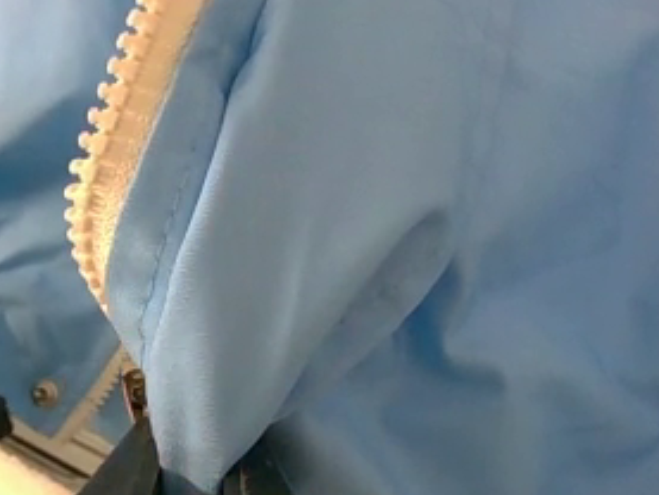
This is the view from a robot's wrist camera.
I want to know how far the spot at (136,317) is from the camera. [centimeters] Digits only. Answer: 12.7
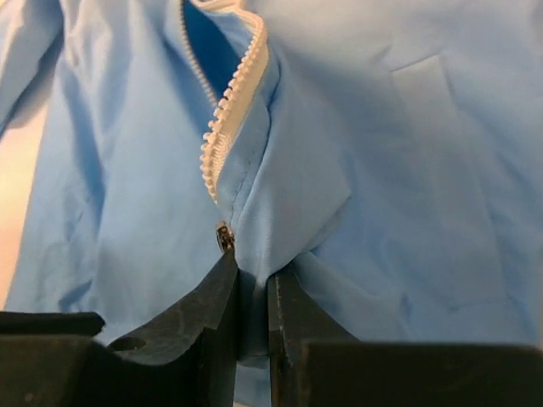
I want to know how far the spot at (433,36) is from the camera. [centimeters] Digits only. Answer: 26.7
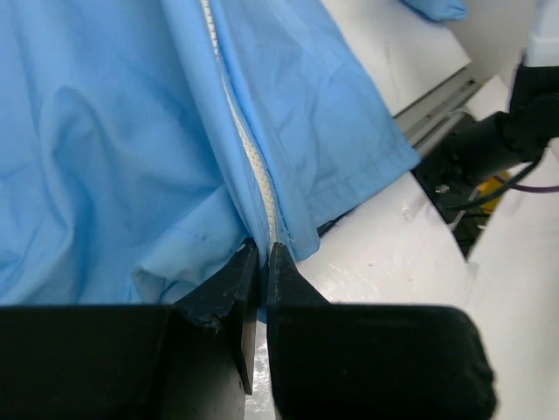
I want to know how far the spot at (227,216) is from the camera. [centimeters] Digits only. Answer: 14.7
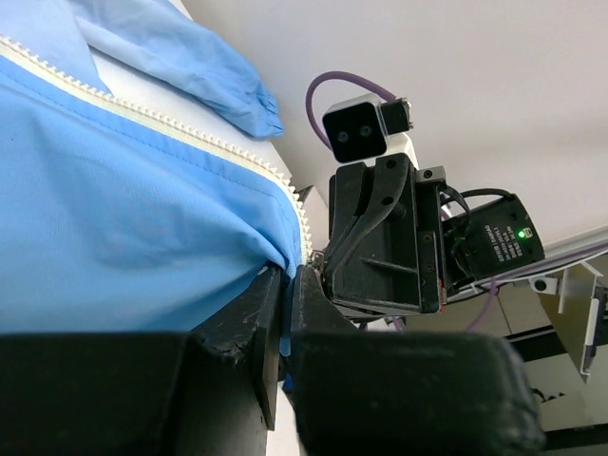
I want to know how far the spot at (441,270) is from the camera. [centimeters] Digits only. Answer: 23.1
